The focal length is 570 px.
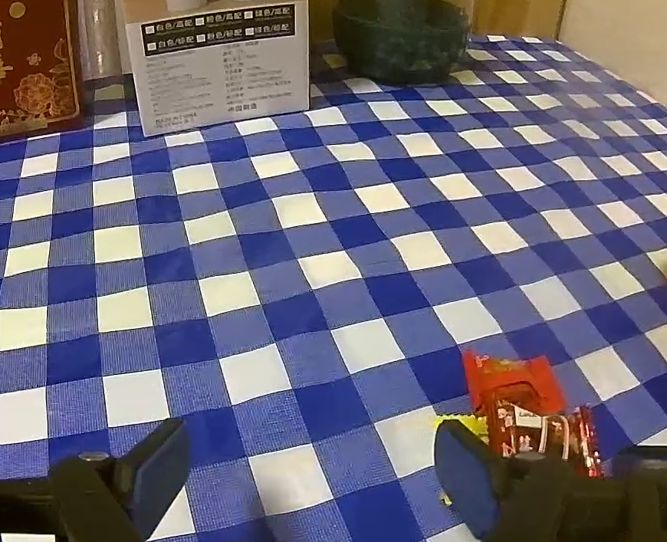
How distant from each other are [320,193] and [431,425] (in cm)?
17.4

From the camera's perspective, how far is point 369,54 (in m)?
0.474

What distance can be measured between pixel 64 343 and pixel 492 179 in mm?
292

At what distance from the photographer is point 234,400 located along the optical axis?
240 mm

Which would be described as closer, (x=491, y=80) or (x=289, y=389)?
(x=289, y=389)

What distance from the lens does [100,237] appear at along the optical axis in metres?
0.315

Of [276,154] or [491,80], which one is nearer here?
[276,154]

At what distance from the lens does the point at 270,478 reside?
0.698ft

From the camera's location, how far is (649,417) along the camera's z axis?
0.785 feet

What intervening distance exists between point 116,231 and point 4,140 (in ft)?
0.556

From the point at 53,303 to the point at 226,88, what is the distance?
21.3 cm

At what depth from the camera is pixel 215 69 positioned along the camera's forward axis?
393 millimetres

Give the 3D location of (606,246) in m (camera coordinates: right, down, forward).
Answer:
(0.176, -0.017, 0.339)

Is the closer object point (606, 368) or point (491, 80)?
point (606, 368)

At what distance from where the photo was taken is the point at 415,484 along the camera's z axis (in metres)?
0.214

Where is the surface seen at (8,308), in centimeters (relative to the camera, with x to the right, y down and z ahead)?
(-17.0, 1.9, 26.6)

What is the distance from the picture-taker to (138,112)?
1.424ft

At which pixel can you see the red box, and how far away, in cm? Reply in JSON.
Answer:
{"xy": [3, 34], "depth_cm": 33.8}
